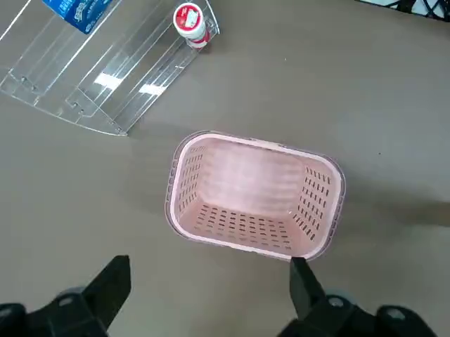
For alignment with the pink basket at (252, 241), would you move the gripper left or right?
Answer: Right for the pink basket at (252, 241).
I need the approach-axis distance from the fingertips to the pink basket at (252, 241).
Answer: 35.1 cm along the approach axis.
